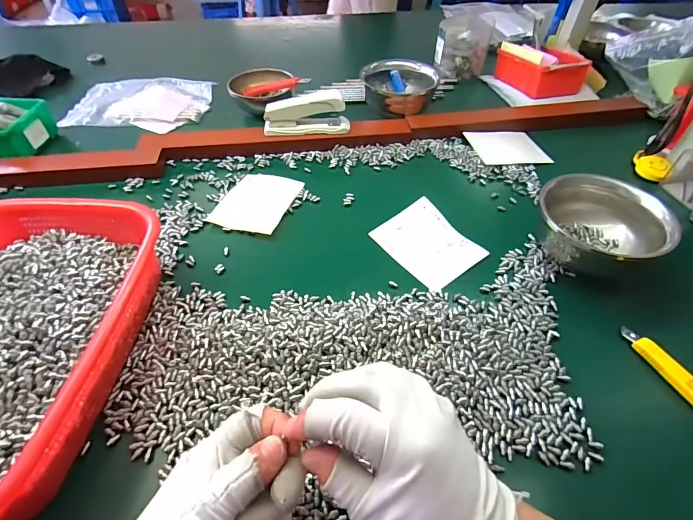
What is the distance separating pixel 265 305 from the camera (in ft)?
1.251

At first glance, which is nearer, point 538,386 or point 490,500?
point 490,500

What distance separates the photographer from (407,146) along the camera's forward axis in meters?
0.575

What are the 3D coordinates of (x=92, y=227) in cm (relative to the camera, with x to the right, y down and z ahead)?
(-30.7, -3.9, 45.3)

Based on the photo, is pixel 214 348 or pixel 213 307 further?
pixel 213 307

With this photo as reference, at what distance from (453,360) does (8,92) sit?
0.938m

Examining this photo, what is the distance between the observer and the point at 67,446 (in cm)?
26.8

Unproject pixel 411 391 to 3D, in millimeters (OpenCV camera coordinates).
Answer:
(37, 76, 217)

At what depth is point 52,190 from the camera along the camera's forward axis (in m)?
0.530

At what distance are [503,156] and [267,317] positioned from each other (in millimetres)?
412

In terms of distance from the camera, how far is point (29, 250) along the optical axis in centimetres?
37.5

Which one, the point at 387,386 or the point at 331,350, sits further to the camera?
the point at 331,350

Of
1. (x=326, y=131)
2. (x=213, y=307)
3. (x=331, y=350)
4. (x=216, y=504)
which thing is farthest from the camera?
(x=326, y=131)

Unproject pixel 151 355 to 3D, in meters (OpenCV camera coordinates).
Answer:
(-0.178, 0.087, 0.342)

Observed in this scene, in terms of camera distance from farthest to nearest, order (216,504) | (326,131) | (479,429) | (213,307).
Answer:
(326,131), (213,307), (479,429), (216,504)

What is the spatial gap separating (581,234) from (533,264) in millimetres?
73

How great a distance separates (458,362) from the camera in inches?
13.06

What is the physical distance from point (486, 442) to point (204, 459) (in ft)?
0.682

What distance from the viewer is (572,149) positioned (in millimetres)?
617

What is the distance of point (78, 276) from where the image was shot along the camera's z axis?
13.96 inches

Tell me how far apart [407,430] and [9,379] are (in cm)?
30.6

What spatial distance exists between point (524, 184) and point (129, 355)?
0.512 metres

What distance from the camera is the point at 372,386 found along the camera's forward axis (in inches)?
8.43
